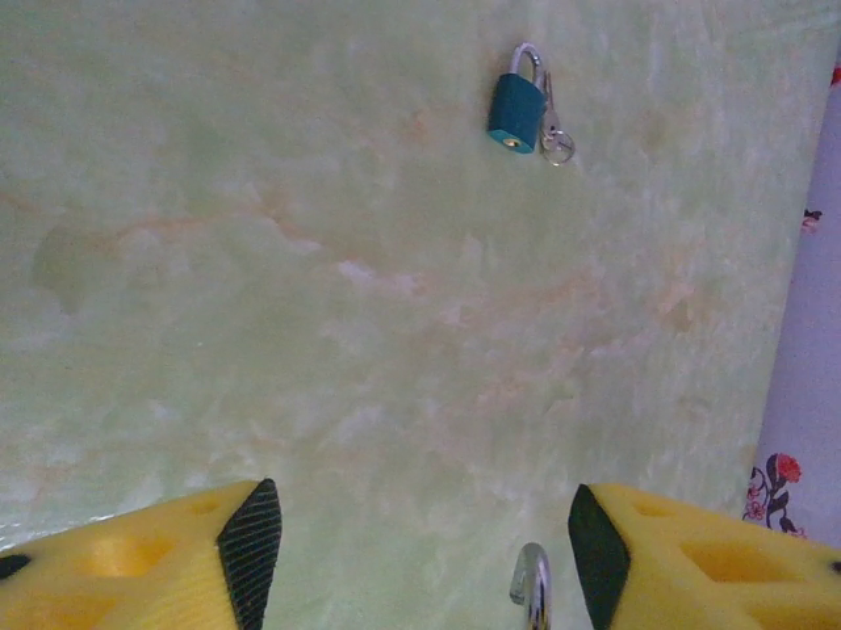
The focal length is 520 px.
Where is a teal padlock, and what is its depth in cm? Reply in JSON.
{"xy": [518, 105], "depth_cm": 20.9}
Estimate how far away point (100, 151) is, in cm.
12.5
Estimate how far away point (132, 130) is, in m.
0.128
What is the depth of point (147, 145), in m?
0.131
